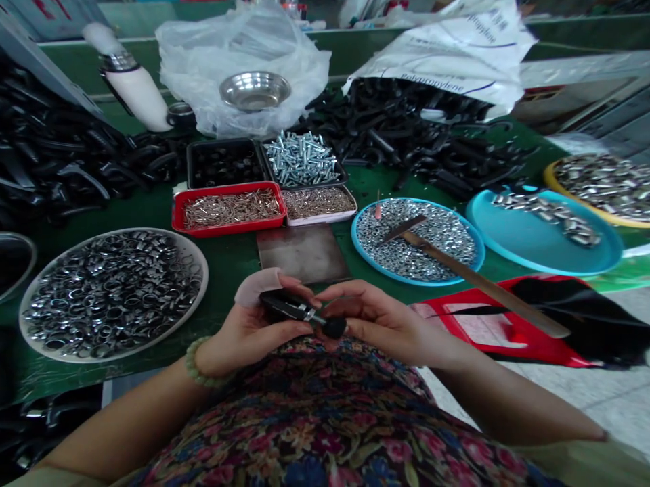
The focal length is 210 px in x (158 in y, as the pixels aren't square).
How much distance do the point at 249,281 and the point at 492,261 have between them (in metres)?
0.482

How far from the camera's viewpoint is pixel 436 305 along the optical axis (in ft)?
3.611

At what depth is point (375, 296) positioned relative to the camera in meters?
0.191

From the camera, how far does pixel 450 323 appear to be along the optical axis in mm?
1063

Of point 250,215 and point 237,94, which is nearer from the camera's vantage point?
point 250,215

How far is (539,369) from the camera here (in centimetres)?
125.4

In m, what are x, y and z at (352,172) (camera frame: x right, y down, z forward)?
(0.065, -0.238, 0.536)

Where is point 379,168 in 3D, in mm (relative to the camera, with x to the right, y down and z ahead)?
(138, -263, 567)

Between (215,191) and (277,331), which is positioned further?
(215,191)

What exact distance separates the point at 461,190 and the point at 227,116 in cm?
62.7

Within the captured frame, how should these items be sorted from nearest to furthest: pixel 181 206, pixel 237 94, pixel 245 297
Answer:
pixel 245 297
pixel 181 206
pixel 237 94

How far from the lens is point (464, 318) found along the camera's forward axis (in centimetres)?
130.8

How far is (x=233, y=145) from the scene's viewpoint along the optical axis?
1.614 feet

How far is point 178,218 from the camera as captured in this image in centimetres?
33.3

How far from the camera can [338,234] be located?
0.444 m

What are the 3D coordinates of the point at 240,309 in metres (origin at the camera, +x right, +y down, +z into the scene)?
(-0.077, 0.080, 0.179)

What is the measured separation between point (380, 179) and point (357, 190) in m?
0.100

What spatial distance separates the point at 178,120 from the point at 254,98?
0.787 feet

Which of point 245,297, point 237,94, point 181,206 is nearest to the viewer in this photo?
point 245,297

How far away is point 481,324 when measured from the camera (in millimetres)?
1322

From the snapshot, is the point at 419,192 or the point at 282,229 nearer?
the point at 282,229

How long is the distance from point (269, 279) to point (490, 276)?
0.462 m

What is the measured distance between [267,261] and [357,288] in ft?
0.715
